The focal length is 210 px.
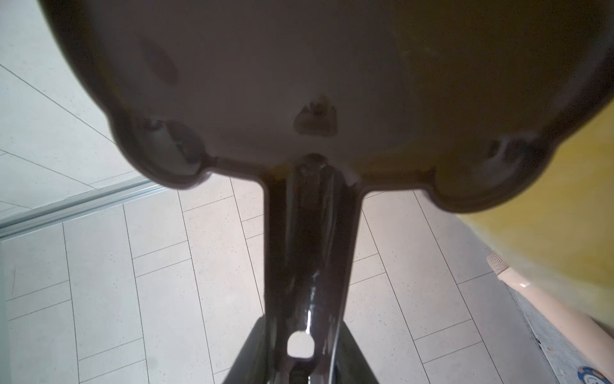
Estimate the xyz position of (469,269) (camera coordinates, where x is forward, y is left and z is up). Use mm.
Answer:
(428, -346, -122)

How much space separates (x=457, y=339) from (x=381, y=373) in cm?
15.7

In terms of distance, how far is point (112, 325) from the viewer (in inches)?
17.05

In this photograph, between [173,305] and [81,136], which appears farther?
[173,305]

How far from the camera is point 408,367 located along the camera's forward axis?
0.395 meters

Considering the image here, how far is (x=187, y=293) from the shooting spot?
44.3 centimetres

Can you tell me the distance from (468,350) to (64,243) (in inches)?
33.96

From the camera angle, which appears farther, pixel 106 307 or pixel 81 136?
pixel 106 307

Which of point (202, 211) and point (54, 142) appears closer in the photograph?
point (54, 142)

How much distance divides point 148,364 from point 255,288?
240mm

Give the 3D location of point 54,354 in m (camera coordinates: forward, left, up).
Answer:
(0.424, 0.486, -0.277)

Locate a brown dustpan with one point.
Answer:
[299, 83]

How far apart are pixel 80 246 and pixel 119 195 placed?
13.4cm

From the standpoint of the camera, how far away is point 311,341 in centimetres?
6.3

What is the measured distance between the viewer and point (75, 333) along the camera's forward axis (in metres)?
0.432

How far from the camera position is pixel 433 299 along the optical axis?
0.421 metres

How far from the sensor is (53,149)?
13.72 inches

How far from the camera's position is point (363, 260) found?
0.446 metres
